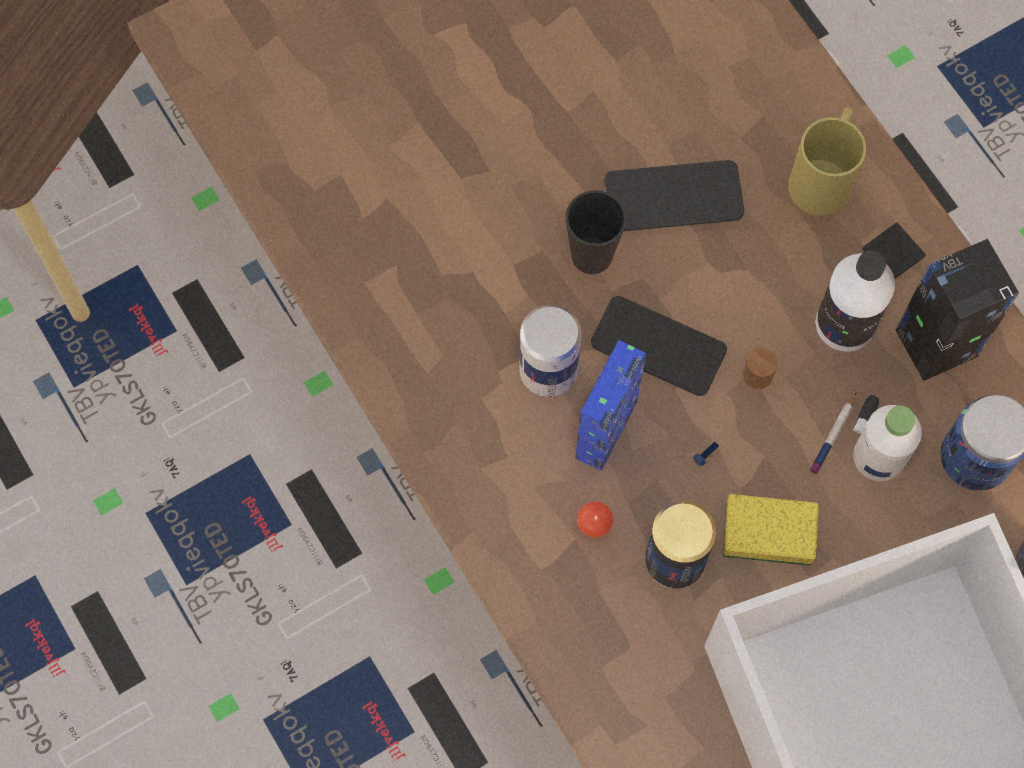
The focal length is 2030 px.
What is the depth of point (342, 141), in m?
2.40
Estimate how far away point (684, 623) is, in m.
2.21
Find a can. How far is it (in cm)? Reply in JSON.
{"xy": [549, 350], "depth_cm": 217.9}
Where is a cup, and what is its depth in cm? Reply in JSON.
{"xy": [594, 229], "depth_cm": 233.4}
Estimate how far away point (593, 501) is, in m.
2.22
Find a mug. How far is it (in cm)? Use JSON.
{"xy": [828, 156], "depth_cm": 237.5}
